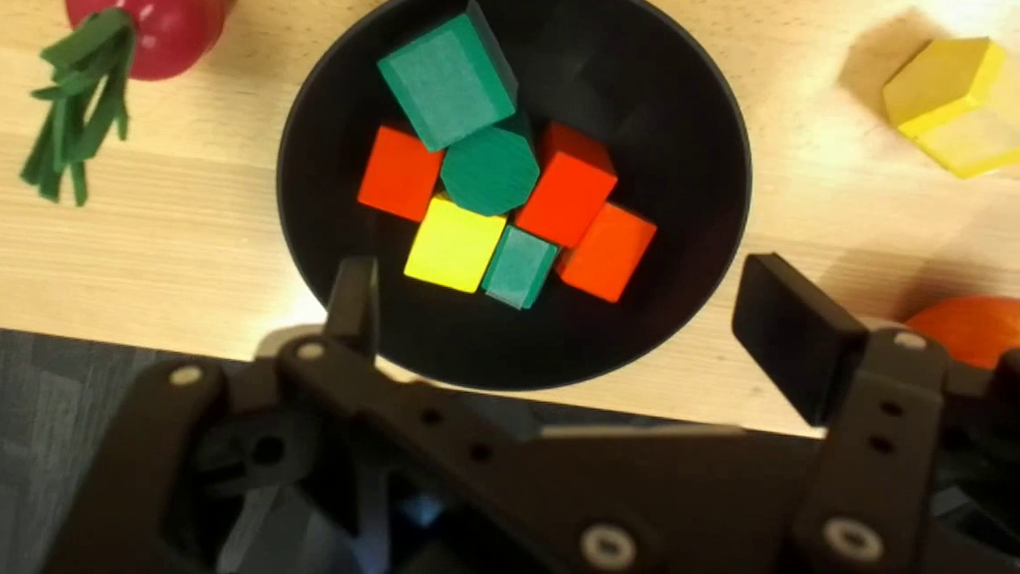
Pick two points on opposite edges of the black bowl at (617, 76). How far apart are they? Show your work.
True span ≈ 16.6 cm
Endpoints: (278, 178), (750, 178)
Span in pixels = 750 − 278 = 472 px
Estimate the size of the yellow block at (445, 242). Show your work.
True span ≈ 3.3 cm
Endpoints: (418, 232), (490, 259)
Span in pixels = √((490 − 418)² + (259 − 232)²) = 77 px
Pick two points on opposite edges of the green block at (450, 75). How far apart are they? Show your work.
True span ≈ 3.8 cm
Endpoints: (426, 33), (481, 127)
Span in pixels = √((481 − 426)² + (127 − 33)²) = 109 px
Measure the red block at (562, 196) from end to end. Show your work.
True span ≈ 4.7 cm
Endpoints: (544, 238), (588, 137)
Span in pixels = √((588 − 544)² + (238 − 137)²) = 110 px
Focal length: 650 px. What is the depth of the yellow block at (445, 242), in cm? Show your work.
Depth = focal length × true span ÷ span in pixels = 650 × 3.3 ÷ 77 = 27.9 cm
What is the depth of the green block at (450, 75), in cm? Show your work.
Depth = focal length × true span ÷ span in pixels = 650 × 3.8 ÷ 109 = 22.7 cm
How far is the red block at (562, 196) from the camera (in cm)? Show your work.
Depth = focal length × true span ÷ span in pixels = 650 × 4.7 ÷ 110 = 27.8 cm
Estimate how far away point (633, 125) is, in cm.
28.0
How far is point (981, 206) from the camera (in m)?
0.294
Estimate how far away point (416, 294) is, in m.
0.296
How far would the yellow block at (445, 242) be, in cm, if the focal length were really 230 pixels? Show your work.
Depth = focal length × true span ÷ span in pixels = 230 × 3.3 ÷ 77 = 9.9 cm
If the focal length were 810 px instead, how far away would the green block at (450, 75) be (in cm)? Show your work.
Depth = focal length × true span ÷ span in pixels = 810 × 3.8 ÷ 109 = 28.2 cm
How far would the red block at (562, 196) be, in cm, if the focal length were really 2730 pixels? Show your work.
Depth = focal length × true span ÷ span in pixels = 2730 × 4.7 ÷ 110 = 116.6 cm
